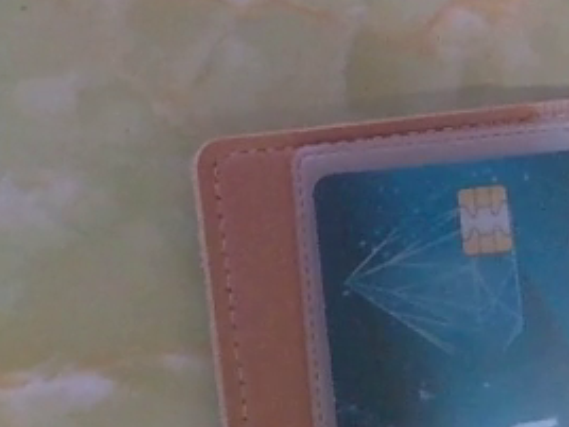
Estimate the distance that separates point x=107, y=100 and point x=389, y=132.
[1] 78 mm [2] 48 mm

[2]

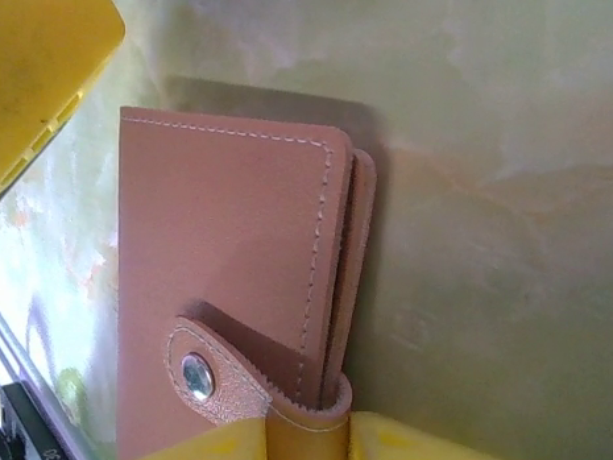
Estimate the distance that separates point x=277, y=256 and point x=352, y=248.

14 mm

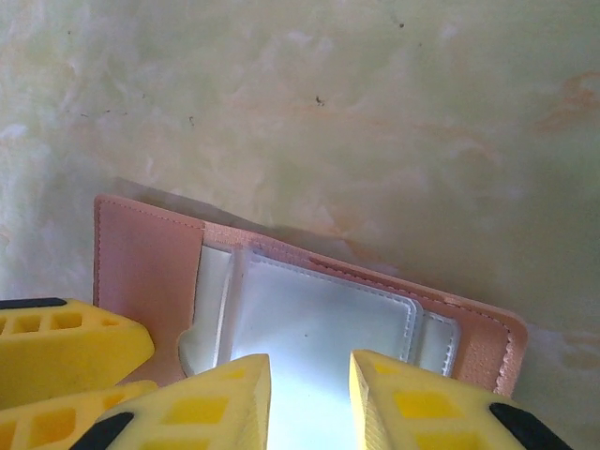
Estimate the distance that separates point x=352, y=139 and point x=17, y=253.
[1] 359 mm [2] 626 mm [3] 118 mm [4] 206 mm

[4]

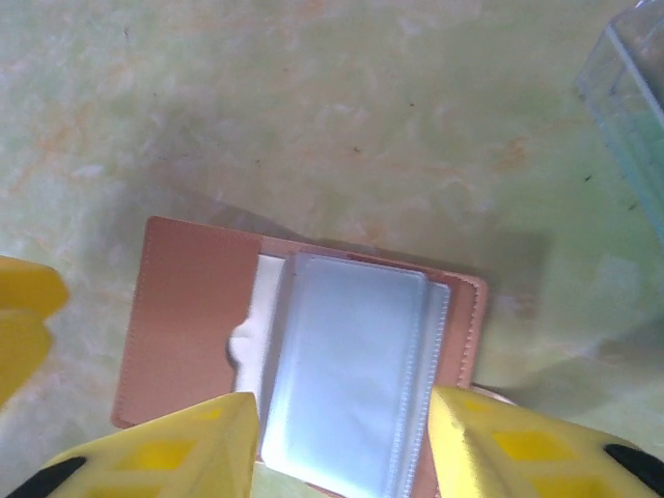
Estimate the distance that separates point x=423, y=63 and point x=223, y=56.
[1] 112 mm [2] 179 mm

[1]

